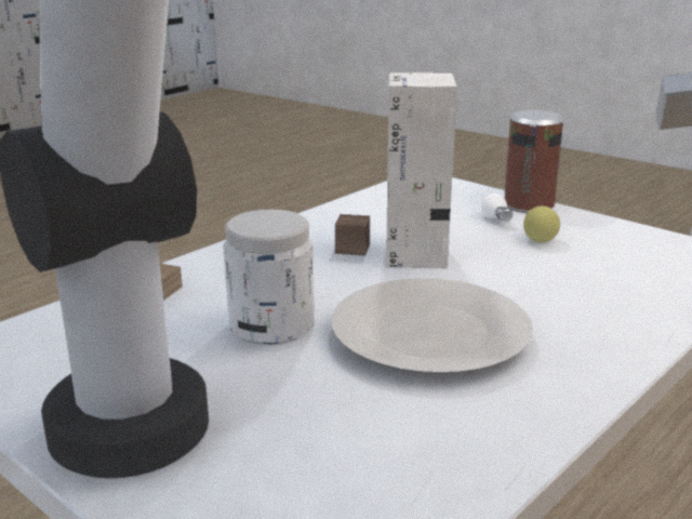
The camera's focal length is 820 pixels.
- the plate at [431, 324] vs the can at [533, 159], which is further away
= can
- Let me know the depth of the jar at [269, 276]. Answer in meters. Number only.
= 0.713
- The bulb at [495, 208] is how far from the camera? Answer in meters. Number only.
= 1.017
- Where along the depth axis is the spot at [156, 244], counting from the camera? Answer in meters. Number only.
= 0.562
- Please determine how far apart the plate at [431, 324] and the spot at [428, 155] are. Answer in meters. Number only.
= 0.187
- how far away is the spot at [63, 203] from the camera in this shot
Answer in meters. Number only.
= 0.490
